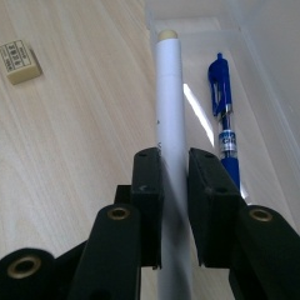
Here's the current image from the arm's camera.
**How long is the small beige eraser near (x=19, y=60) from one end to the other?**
34 mm

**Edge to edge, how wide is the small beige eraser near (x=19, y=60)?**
23 mm

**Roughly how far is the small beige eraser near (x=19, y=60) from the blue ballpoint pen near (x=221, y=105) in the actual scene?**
154 mm

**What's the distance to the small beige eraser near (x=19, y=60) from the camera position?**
202 mm

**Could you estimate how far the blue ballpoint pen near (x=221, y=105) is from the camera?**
197 mm

